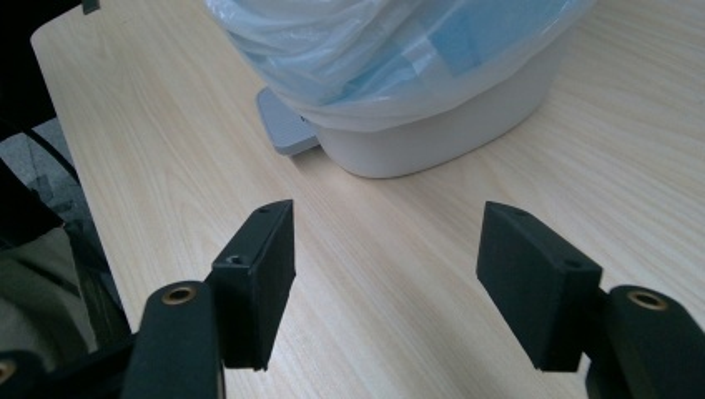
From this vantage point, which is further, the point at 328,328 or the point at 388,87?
the point at 328,328

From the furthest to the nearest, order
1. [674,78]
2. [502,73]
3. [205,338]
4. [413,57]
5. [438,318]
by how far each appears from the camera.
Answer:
[674,78] → [438,318] → [502,73] → [413,57] → [205,338]

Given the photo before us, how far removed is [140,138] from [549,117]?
33.9 cm

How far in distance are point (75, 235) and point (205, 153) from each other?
0.710 feet

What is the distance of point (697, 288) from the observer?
18.6cm

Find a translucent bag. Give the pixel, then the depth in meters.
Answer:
(391, 50), 0.143 meters

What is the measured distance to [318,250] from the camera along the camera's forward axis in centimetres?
23.8

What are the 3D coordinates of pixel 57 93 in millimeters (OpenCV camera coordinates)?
(-317, -113, 386)

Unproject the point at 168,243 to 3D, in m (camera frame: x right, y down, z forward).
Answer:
(-0.134, 0.033, 0.264)

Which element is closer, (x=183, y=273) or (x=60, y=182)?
(x=183, y=273)

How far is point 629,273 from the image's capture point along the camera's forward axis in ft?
0.641

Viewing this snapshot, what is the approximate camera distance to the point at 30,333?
11.32 inches

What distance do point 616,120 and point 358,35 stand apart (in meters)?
0.206

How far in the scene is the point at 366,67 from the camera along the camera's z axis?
5.85 inches

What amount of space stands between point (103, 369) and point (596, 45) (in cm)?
34.8

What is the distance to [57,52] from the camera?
42.9 cm

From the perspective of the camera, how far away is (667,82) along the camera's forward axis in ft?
0.816

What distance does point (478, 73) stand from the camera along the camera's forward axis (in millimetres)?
158
